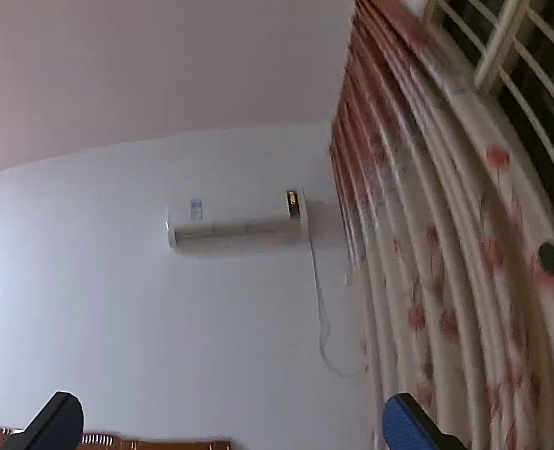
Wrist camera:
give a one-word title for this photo bedroom
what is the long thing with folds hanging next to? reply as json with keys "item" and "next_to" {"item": "curtain", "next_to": "window bars"}
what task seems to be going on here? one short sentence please no clear task is visible, since the gripper is just facing a room with nothing in its grasp.
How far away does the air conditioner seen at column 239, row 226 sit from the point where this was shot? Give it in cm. 214
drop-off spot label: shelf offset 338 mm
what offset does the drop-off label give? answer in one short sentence the label gives an offset of 338 mm.
